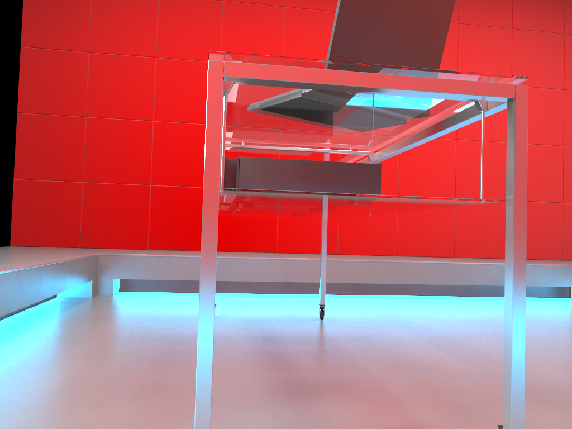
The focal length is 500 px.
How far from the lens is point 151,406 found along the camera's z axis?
3.71 feet

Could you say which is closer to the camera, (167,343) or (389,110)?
(389,110)

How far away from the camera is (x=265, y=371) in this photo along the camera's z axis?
145cm

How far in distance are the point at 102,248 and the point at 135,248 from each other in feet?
0.79

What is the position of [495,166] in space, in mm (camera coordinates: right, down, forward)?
(1792, -414, 4244)

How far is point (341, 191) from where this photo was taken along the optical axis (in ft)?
3.70

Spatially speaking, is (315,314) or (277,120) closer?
(277,120)

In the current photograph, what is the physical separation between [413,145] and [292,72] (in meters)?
0.61

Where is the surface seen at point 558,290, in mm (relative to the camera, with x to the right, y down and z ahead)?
(1997, 559, 3634)

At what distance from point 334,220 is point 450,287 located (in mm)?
1037

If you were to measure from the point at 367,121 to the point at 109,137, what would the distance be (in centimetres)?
304

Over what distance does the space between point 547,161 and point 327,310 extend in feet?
9.19

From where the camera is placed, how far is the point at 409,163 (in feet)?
13.6

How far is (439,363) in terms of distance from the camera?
161cm

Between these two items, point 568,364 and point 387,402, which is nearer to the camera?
point 387,402

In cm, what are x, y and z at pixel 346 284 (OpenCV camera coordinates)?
(42, 48, 341)

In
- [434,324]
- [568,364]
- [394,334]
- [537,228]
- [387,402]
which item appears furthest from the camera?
[537,228]

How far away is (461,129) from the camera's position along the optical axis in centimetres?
421

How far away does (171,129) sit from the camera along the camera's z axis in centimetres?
387

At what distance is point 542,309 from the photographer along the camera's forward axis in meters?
2.99

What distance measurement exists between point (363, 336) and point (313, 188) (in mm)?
1074

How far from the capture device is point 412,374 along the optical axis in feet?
4.81

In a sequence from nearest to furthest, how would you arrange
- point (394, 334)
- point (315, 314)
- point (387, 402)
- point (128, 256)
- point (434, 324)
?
point (387, 402) → point (394, 334) → point (434, 324) → point (315, 314) → point (128, 256)
